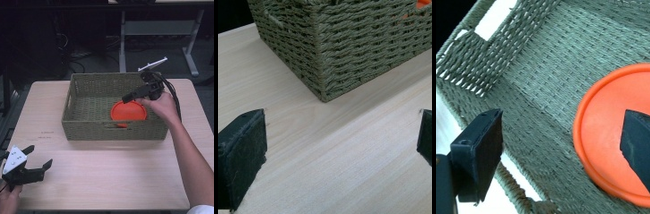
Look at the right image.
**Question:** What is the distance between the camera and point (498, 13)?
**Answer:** Approx. 42.1 cm

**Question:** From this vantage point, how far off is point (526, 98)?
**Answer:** Approx. 31.0 cm

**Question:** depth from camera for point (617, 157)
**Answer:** Approx. 20.1 cm

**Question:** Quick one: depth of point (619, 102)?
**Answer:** Approx. 21.9 cm

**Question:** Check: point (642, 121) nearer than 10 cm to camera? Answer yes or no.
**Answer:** Yes

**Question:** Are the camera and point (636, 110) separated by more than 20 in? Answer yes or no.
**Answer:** No

